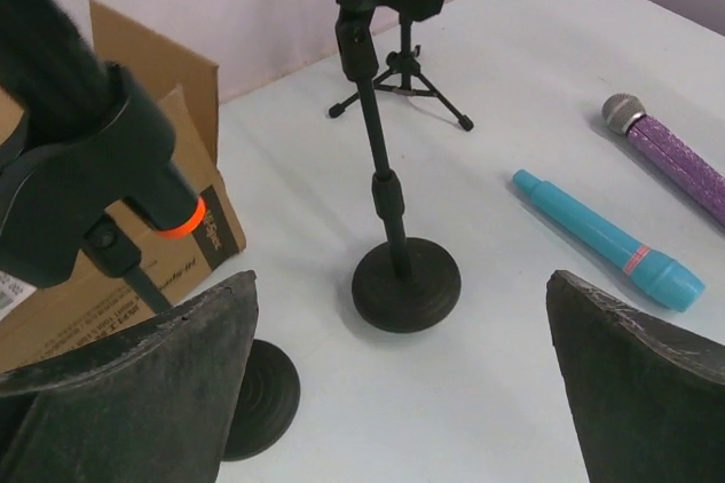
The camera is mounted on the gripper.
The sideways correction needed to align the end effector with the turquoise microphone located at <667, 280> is twenty-six centimetres right.
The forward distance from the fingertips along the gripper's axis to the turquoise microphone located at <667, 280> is nineteen centimetres.
